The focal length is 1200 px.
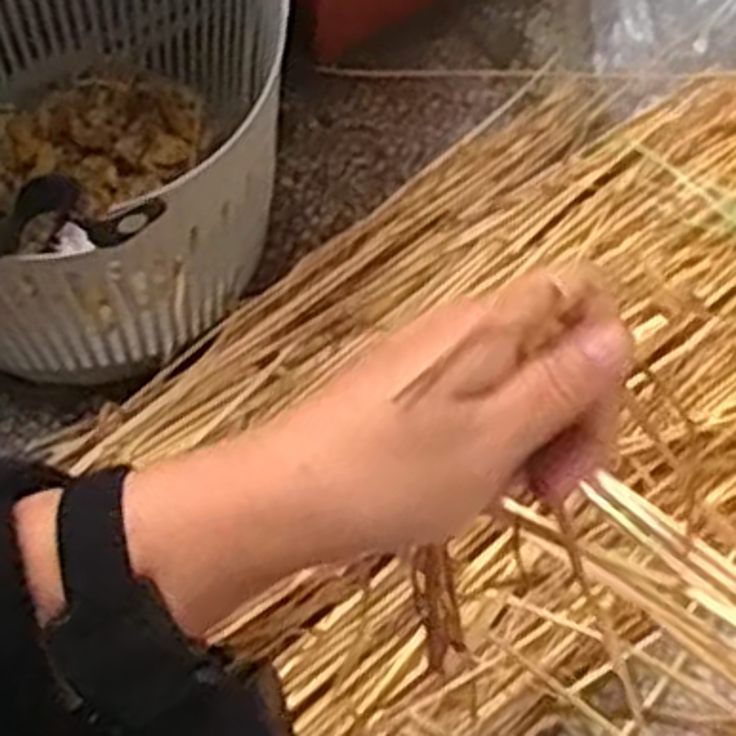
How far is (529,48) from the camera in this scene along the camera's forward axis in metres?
1.15

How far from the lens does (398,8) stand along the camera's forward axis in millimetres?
1122

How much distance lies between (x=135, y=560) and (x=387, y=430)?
8.1 centimetres

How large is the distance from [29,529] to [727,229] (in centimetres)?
70.5

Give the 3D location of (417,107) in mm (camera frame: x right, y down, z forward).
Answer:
(44, -240, 1107)

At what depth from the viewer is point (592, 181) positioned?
956 mm

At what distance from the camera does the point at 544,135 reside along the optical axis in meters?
1.01

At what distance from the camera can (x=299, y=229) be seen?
103.2cm

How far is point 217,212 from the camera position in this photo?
754 mm

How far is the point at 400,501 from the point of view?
34.2 cm

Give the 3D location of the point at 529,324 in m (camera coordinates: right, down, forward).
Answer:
(0.046, -0.013, 0.353)

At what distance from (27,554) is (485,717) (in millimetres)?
524

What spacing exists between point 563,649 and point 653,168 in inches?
15.02

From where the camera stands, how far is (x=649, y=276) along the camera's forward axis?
0.91 metres

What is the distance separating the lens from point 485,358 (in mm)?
348

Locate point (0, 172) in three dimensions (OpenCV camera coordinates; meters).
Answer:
(-0.313, -0.167, 0.998)
